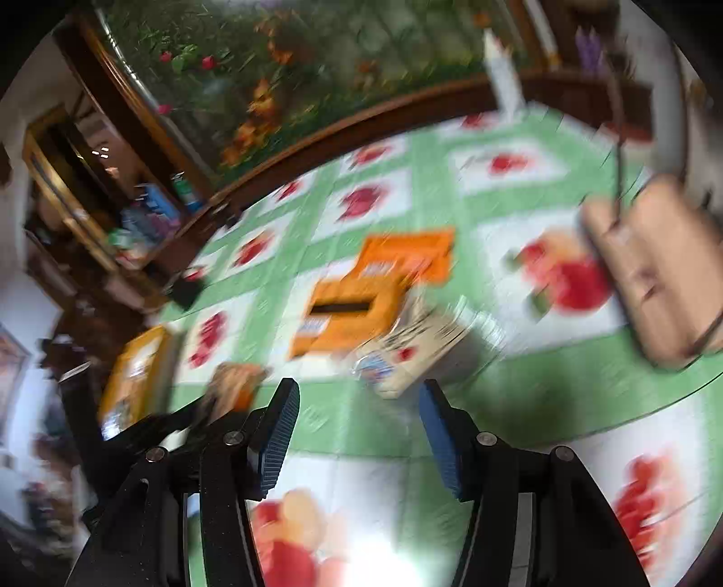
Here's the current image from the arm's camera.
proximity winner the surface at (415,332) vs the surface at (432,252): The surface at (415,332).
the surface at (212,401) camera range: 0.23 metres.
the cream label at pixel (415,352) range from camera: 0.15 metres.
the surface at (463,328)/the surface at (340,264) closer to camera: The surface at (463,328).
